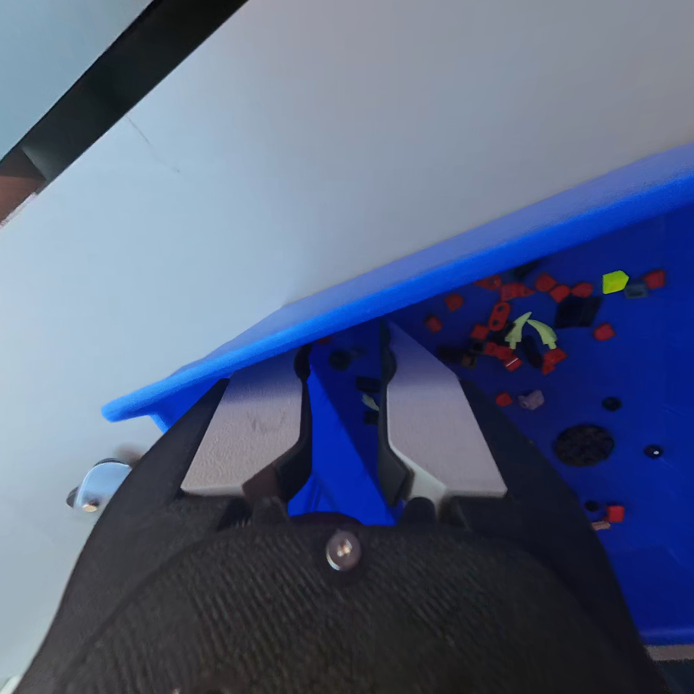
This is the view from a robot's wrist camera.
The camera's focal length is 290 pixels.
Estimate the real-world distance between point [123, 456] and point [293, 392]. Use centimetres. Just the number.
24.5
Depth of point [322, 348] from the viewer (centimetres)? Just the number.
17.6
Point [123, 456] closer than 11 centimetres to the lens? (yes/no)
No.
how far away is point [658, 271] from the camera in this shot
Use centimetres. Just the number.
13.4
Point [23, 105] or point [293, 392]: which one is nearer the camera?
point [293, 392]
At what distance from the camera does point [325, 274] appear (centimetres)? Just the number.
16.1
